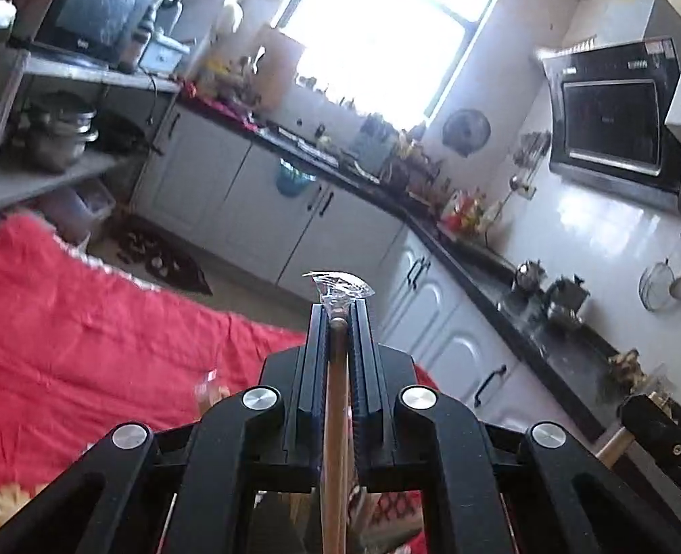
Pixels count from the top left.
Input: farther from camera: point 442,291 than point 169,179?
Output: no
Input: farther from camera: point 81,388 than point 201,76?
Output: no
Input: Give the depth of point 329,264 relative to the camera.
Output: Roughly 6.7 ft from the viewpoint.
